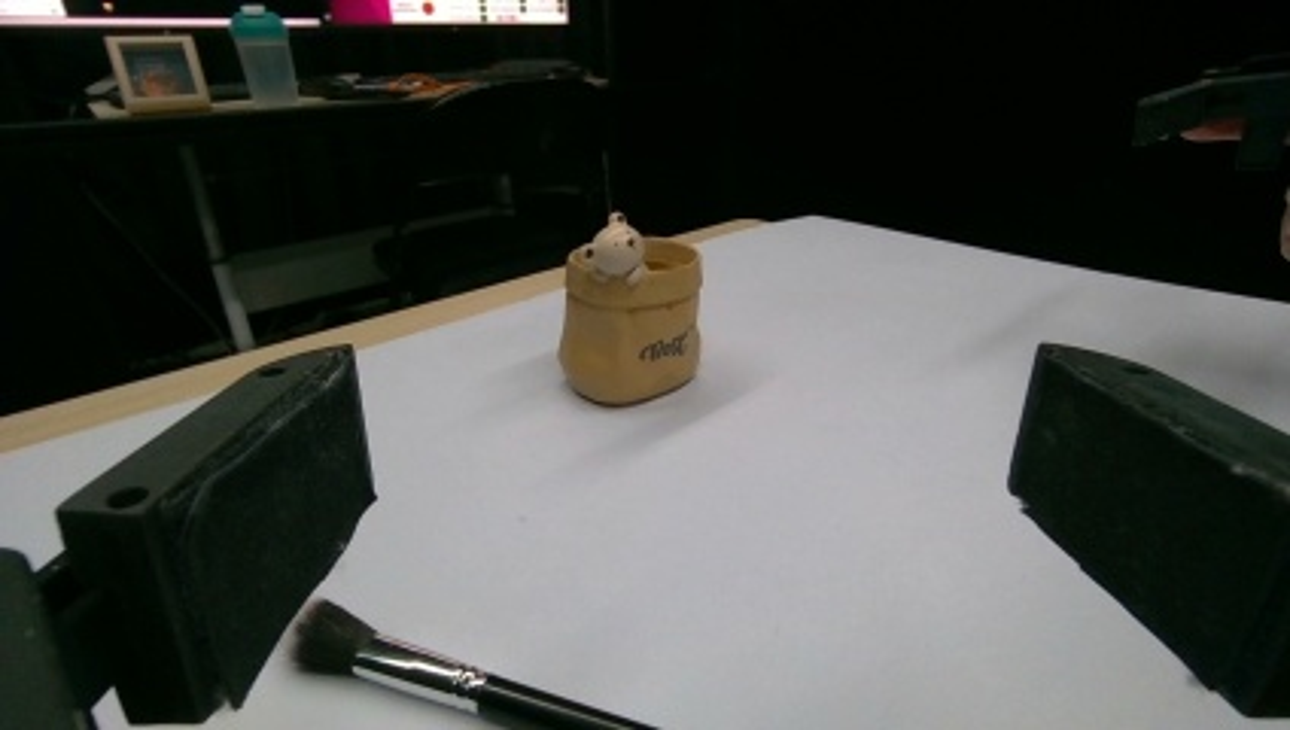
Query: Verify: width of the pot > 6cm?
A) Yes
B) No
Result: A
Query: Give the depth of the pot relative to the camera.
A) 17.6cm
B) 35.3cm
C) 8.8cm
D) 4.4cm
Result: B
